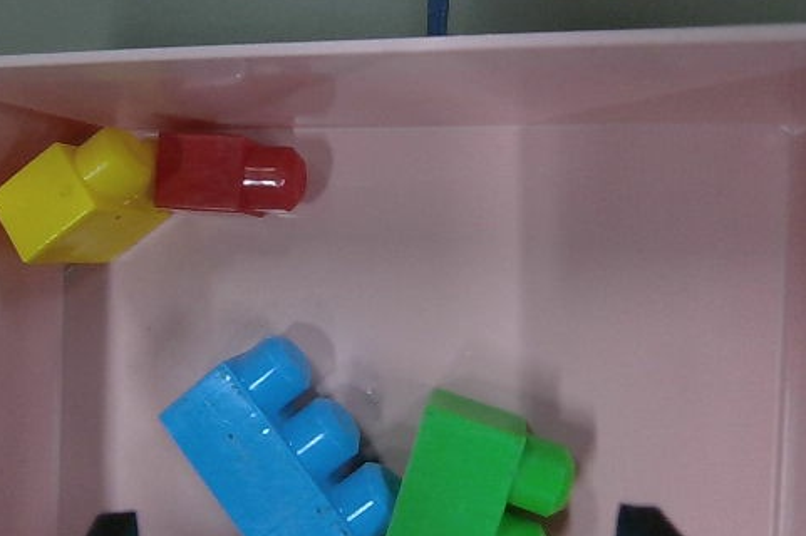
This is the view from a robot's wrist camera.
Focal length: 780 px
Input: If this photo were rotated 90 degrees counterclockwise, would the blue block at (272,461) be below or above the green block at (454,533)?
Output: below
Input: To set a block down between the green block at (454,533) and the red block at (205,170) in the image, which side of the green block at (454,533) should it go on, left or right?
Output: left
Input: Where would you grab the red block at (205,170), its right or left side, to pull it in toward the middle of the image?
Output: right
